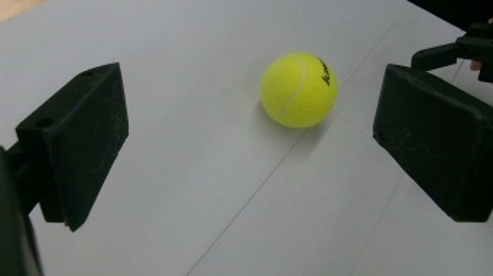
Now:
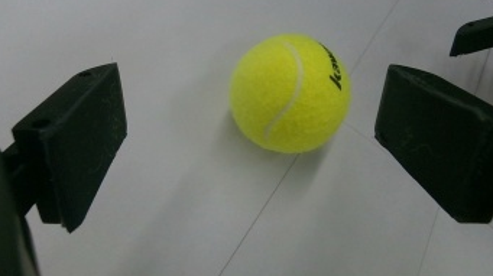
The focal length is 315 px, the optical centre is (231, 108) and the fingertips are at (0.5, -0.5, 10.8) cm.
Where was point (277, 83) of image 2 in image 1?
[289, 80]
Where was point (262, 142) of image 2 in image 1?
[280, 118]
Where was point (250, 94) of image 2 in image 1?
[273, 86]
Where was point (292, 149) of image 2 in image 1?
[299, 123]
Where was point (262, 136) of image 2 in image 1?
[280, 113]
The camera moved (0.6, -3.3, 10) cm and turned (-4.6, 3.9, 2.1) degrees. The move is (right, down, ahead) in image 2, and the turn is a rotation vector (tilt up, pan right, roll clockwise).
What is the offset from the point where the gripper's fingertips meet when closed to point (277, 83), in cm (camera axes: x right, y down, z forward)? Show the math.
Same point in image 1: (289, 80)
Lens distortion: small, but the parallax is too slight for a reliable depth
Estimated depth ≈ 15.1 cm
Right of the camera = (x - centre x) * depth / focal length = (277 - 231) * 15.1 / 315 = 2.2 cm
Down from the camera = (y - centre y) * depth / focal length = (83 - 108) * 15.1 / 315 = -1.2 cm
From the fingertips = (right, down, depth) - fingertips = (2.2, -1.2, 15.1) - (0.5, -0.5, 10.8) = (1.7, -0.7, 4.3) cm
Would closing now pinch that exact spot? no
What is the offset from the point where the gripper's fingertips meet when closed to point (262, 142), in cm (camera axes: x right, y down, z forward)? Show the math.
Same point in image 1: (280, 118)
Lens distortion: small
Corrected for the turn = (280, 118) rotated by (4.6, -3.9, -2.1) degrees = (258, 91)
Parallax in y = 91 - 142 = -51 px
Pixels from centre = 91 - 108 = -17 px
Depth = (focal length * move down - pixels from centre * move ahead) / parallax = (315 * (-3.3) - (-17) * 10) / (-51) = (-1039.5 - (-170)) / (-51) = -869.5 / (-51) = 17.0 cm
Right of the camera = (x - centre x) * depth / focal length = (262 - 231) * 17.0 / 315 = 1.7 cm
Down from the camera = (y - centre y) * depth / focal length = (142 - 108) * 17.0 / 315 = 1.8 cm
From the fingertips = (right, down, depth) - fingertips = (1.7, 1.8, 17.0) - (0.5, -0.5, 10.8) = (1.2, 2.3, 6.2) cm
Would closing now pinch that exact spot? no
